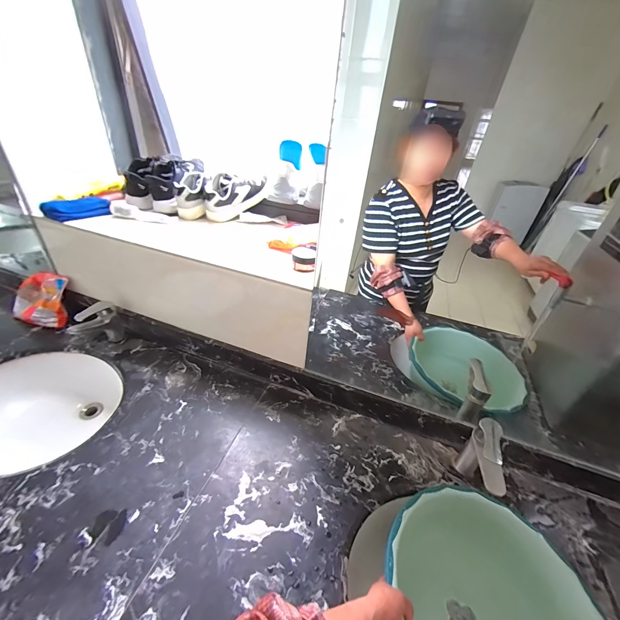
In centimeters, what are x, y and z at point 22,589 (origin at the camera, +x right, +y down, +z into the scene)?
(-47.0, 45.8, 47.3)

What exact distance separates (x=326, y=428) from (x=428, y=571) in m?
0.343

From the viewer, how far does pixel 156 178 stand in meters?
0.878

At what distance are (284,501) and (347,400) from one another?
0.289m

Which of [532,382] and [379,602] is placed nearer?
[379,602]

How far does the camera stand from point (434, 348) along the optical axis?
3.607 feet

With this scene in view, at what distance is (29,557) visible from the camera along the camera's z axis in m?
0.506

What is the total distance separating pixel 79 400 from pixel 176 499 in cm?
91.4

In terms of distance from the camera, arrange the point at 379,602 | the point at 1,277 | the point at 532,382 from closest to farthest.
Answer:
the point at 379,602 < the point at 532,382 < the point at 1,277

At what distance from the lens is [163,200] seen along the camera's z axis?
930mm

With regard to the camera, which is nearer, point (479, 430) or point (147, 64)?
point (479, 430)

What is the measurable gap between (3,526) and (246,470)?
1.455 ft

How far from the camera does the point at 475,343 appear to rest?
102.5 centimetres

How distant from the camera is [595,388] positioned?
2.430 feet

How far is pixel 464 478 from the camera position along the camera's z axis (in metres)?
0.686

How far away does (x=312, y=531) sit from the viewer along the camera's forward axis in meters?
0.565

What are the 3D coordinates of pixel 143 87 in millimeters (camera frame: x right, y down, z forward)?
(-584, -782, 1015)

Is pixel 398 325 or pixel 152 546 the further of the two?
pixel 398 325

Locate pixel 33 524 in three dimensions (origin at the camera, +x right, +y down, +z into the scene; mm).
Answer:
(-528, 411, 551)

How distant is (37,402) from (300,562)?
114.3 centimetres

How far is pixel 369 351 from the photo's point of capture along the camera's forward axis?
1.018 metres

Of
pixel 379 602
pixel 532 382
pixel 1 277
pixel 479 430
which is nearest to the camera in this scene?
pixel 379 602

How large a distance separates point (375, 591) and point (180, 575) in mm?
330
